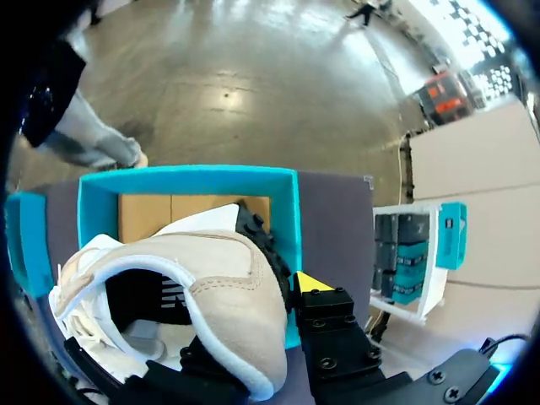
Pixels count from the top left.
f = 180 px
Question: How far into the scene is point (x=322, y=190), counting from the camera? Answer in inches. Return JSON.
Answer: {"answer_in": 17.3}

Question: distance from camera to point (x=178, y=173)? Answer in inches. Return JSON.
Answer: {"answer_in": 8.3}

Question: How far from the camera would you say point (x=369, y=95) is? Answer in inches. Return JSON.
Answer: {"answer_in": 68.2}

